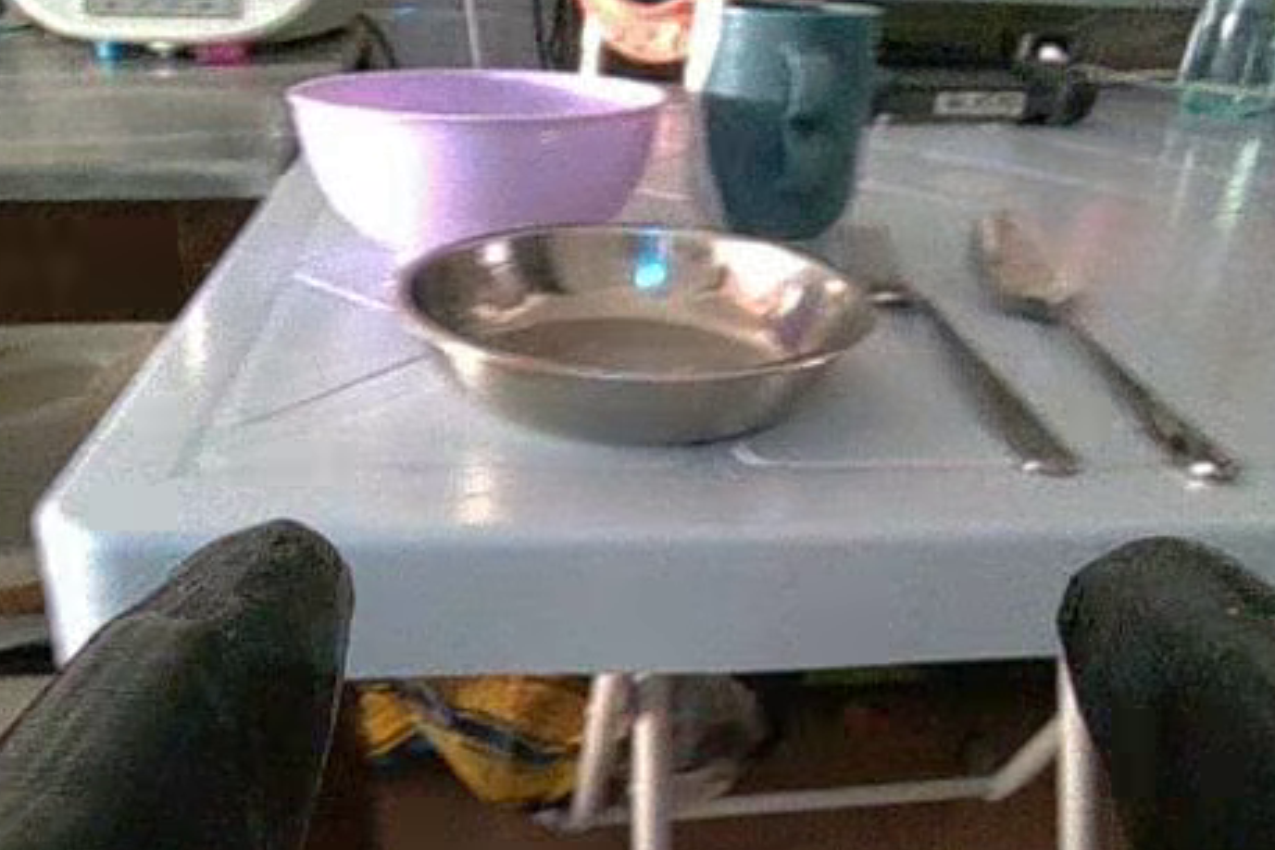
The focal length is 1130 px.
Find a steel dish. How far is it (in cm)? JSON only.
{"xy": [640, 323], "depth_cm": 37.1}
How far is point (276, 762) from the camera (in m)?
0.08
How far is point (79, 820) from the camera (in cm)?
6.1
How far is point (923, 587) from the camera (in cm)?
26.5
